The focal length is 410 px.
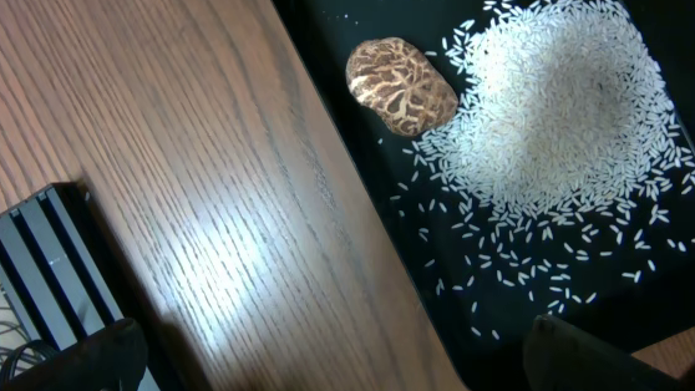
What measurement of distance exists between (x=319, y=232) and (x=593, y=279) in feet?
0.535

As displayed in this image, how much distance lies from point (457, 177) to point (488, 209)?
26 mm

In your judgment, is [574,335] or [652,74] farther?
[652,74]

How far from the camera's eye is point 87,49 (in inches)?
9.78

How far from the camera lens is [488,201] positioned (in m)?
0.238

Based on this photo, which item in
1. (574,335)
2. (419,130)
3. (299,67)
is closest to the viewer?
(574,335)

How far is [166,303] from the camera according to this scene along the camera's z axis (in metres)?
0.254

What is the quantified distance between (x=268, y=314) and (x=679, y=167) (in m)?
0.255

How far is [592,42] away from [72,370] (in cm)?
27.3

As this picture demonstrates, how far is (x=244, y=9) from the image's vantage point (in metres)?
0.243

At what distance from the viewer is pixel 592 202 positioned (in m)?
0.235

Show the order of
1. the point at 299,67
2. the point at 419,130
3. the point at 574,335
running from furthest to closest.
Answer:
the point at 299,67, the point at 419,130, the point at 574,335

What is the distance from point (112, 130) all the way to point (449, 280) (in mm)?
228

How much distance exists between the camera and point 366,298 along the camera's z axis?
0.248m

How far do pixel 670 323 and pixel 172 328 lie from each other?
28.5 centimetres

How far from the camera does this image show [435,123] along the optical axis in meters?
0.224

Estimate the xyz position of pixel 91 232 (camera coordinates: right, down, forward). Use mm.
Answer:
(-159, 23, 244)

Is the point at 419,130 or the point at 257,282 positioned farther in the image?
the point at 257,282

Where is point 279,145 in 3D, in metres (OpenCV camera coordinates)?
(-0.042, -0.031, 0.246)

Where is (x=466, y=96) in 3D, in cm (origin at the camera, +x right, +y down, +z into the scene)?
(6.8, -5.7, 23.5)

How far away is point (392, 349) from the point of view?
0.249 meters

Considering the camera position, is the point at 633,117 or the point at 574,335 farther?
the point at 633,117

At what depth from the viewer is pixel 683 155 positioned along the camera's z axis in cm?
23.2
